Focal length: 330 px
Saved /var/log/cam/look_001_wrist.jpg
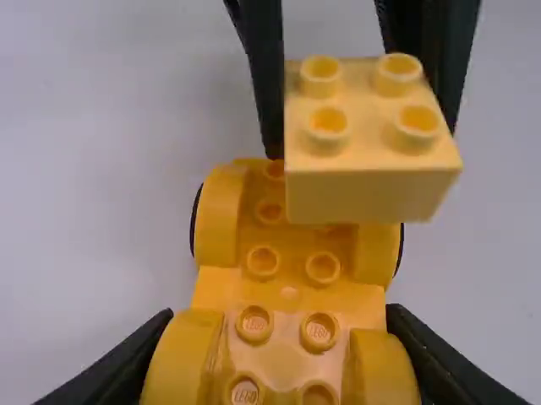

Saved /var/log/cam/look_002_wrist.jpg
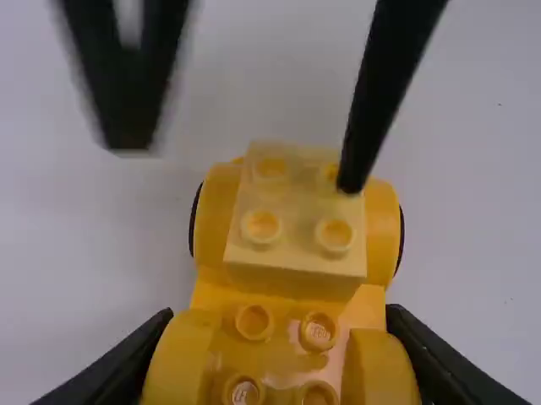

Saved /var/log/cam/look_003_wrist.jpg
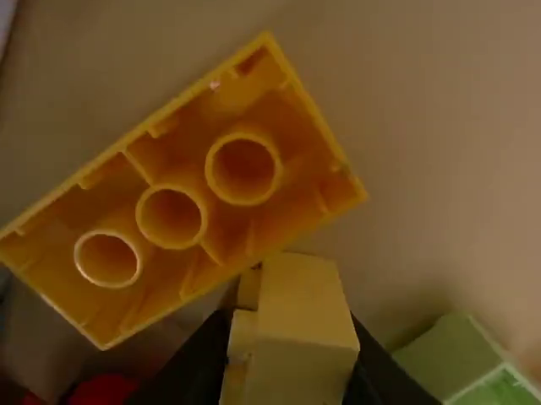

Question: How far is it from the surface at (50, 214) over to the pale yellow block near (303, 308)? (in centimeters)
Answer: 5.3

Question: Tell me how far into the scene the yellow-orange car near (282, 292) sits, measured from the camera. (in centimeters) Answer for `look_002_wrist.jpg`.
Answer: 8.1

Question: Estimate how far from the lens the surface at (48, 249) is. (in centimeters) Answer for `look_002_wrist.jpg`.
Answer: 11.1

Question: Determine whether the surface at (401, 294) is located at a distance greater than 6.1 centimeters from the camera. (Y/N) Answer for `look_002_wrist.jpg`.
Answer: Y.

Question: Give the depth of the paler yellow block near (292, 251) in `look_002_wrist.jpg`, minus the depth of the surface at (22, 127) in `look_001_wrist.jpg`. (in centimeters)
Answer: -7.7

